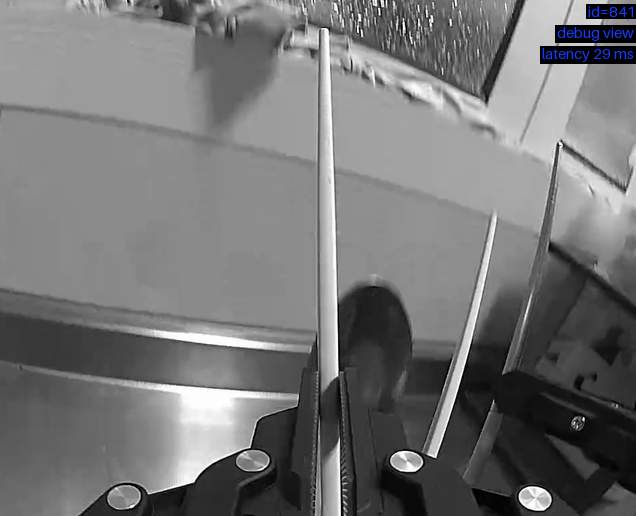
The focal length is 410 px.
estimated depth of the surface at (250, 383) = 31.9 cm
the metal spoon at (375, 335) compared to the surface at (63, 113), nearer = the metal spoon at (375, 335)
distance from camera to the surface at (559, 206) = 35.8 cm
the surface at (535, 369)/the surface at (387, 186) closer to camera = the surface at (387, 186)
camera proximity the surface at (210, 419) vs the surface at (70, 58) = the surface at (70, 58)
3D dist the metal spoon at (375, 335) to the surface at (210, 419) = 19.0 cm
